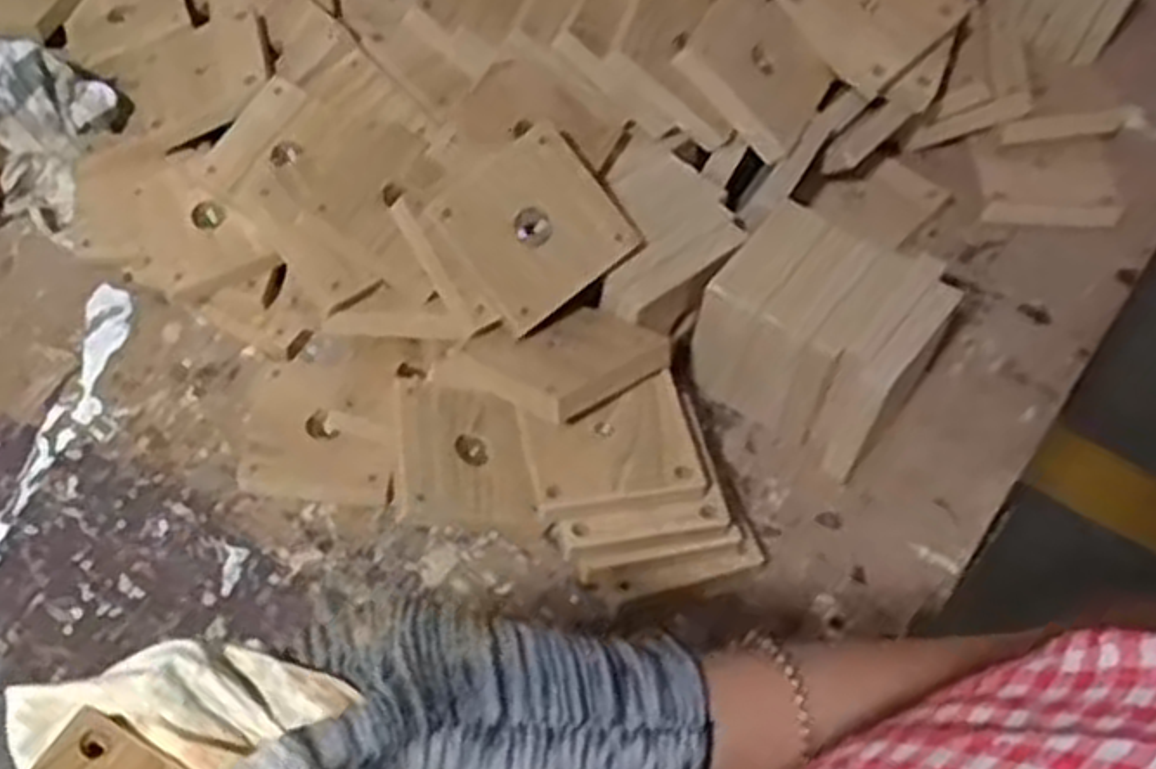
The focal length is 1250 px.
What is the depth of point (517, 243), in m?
0.65
